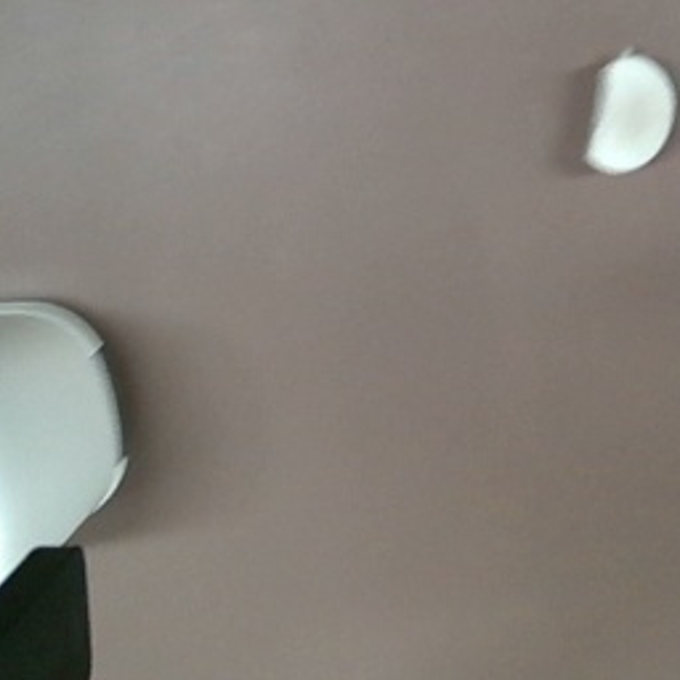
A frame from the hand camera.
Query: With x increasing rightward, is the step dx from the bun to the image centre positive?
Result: no
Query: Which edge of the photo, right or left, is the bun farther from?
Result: left
